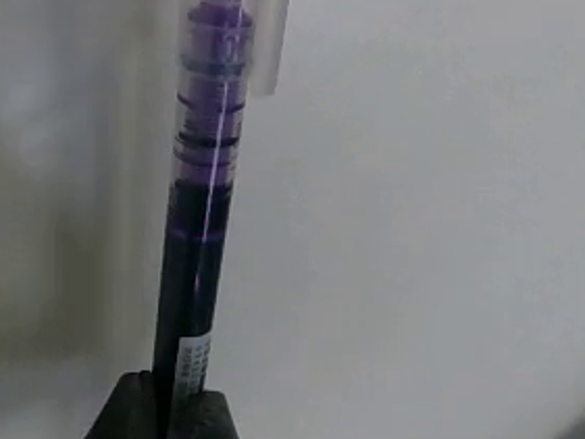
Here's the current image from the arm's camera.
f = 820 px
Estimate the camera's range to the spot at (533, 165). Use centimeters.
20.5
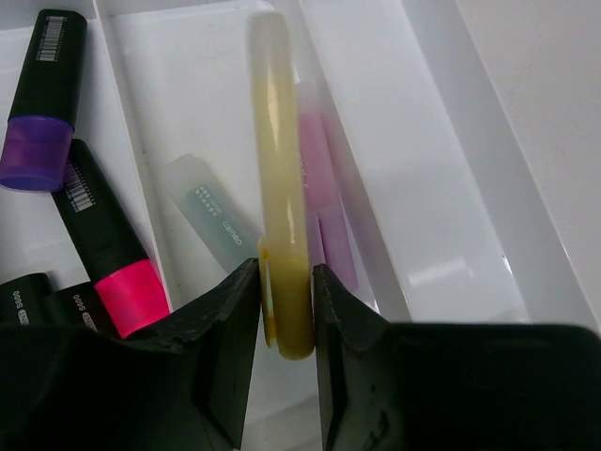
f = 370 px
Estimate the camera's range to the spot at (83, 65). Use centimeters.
19.6
